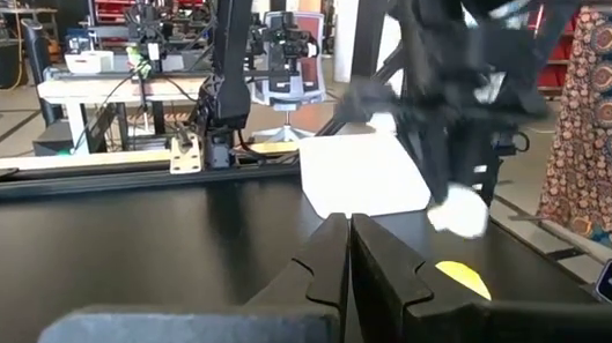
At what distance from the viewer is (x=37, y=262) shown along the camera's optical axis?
1.411ft

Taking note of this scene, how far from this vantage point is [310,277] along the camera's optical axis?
67 millimetres

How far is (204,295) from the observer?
38.9 centimetres

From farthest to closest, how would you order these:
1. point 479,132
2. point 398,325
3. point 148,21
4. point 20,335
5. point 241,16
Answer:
point 148,21 → point 241,16 → point 20,335 → point 479,132 → point 398,325

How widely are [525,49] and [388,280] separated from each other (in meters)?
0.270

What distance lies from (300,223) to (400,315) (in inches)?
18.44

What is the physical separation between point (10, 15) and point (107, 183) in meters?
5.065

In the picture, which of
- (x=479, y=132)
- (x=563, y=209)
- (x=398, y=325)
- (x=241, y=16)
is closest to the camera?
(x=398, y=325)

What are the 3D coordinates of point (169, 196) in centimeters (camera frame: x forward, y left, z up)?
(58.8, 21.2, -3.9)

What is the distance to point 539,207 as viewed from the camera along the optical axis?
7.336 feet

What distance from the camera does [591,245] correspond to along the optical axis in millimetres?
1942

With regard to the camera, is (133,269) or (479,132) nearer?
(479,132)

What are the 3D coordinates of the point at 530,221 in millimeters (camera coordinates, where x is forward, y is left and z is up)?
(2266, -1389, -308)

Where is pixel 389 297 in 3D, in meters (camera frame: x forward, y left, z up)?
(0.067, -0.015, -0.023)

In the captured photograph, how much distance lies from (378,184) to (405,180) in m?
0.045

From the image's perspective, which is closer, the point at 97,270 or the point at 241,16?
the point at 97,270

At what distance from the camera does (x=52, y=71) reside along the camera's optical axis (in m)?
1.656

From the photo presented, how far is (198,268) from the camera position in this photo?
42.9 centimetres

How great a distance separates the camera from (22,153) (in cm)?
298.6

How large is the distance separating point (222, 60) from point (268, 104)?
2.461 metres

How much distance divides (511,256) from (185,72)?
1.575 meters

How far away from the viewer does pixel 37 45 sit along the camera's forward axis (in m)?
2.818

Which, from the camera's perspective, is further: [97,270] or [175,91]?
[175,91]
